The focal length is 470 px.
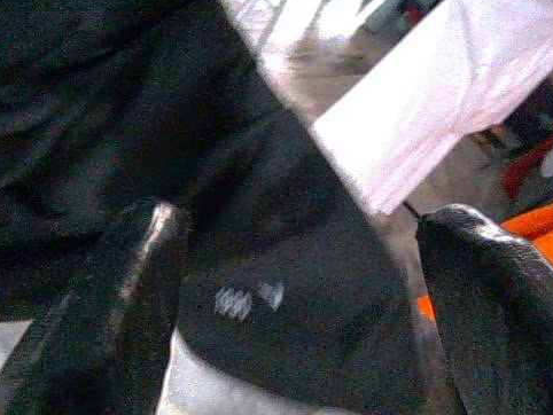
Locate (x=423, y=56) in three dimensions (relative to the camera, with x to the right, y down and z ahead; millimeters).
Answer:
(224, -228, 693)

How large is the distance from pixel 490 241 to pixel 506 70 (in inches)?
31.18

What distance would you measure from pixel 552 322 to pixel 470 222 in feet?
0.098

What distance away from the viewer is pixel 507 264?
7.0cm

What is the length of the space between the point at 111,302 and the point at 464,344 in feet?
0.201

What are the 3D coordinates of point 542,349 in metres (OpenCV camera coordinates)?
(0.034, 0.018, 0.059)

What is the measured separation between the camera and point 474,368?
7.9 cm

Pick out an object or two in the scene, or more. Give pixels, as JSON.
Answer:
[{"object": "cloth", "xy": [249, 202]}]

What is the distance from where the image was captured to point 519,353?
0.208ft

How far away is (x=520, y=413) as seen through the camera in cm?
6.4

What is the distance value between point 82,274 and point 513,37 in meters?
0.797

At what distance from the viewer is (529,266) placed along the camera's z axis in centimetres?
6.8

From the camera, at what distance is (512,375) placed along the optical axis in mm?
65

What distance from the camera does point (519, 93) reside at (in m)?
0.817

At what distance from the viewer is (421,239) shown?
0.103 meters
